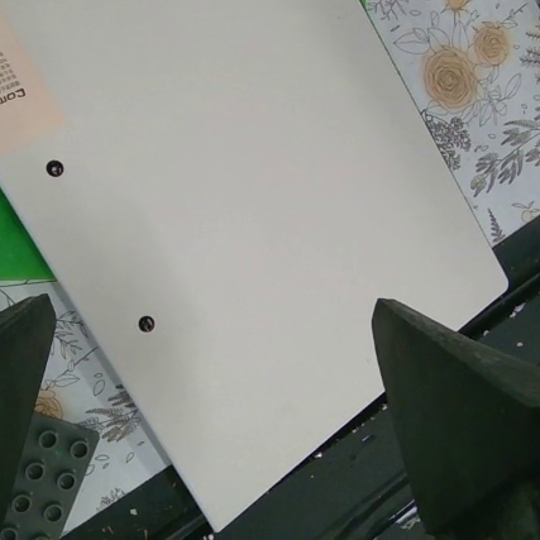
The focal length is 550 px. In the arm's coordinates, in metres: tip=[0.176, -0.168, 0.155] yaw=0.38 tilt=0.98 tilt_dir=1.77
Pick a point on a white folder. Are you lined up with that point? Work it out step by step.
White folder: pixel (211, 148)
Spot straight below the gripper: (148, 300)
Gap right in the picture ≈ 0.033 m
Gap up in the picture ≈ 0.079 m
Picture right, in the arm's axes = (cos(yaw), sin(yaw)) = (cos(0.38), sin(0.38)) = (0.929, 0.371)
Picture up, in the arm's axes = (-sin(yaw), cos(yaw)) = (-0.371, 0.929)
Move = gap right × picture right + gap up × picture up = 0.033 × (0.929, 0.371) + 0.079 × (-0.371, 0.929) = (0.001, 0.086) m
New position = tip + move = (0.176, -0.168) + (0.001, 0.086) = (0.177, -0.082) m
Distance to move = √(0.001² + 0.086²) = 0.086 m
Lined up (within 0.02 m)? 0.086 ≥ 0.02, so no
